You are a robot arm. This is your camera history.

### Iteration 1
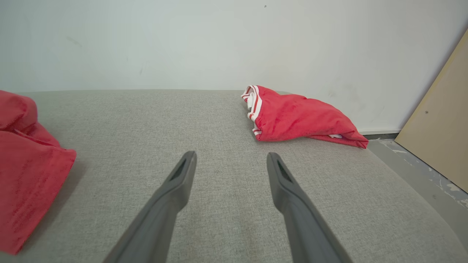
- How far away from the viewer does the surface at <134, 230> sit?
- 6.1 cm
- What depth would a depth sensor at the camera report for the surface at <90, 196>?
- 17.5 cm

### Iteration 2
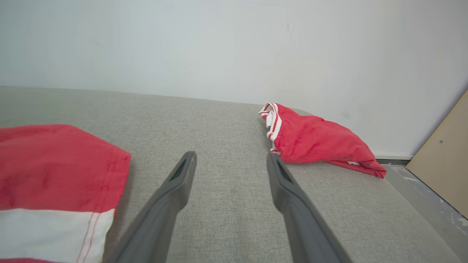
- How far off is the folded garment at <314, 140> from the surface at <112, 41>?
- 57.8 cm

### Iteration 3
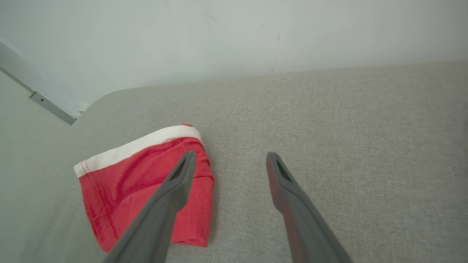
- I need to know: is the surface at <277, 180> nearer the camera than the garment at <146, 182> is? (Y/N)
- Y

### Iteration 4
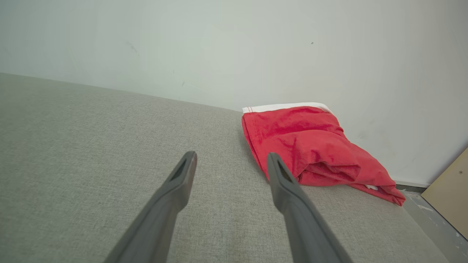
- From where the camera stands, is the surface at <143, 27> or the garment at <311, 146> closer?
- the garment at <311, 146>
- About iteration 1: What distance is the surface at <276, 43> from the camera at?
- 58.2 cm
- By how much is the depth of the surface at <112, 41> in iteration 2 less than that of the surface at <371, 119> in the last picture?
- 17.8 cm

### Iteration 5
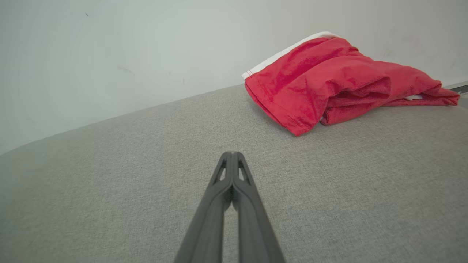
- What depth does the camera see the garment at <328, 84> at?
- 20.1 cm
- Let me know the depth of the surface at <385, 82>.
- 19.7 cm
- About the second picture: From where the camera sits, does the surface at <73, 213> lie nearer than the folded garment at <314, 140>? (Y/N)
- Y
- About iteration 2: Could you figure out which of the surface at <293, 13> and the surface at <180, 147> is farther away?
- the surface at <293, 13>
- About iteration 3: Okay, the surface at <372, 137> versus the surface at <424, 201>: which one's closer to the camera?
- the surface at <424, 201>
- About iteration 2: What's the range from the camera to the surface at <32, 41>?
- 46.8 cm
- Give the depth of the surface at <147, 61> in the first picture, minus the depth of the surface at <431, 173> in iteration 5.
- 37.7 cm
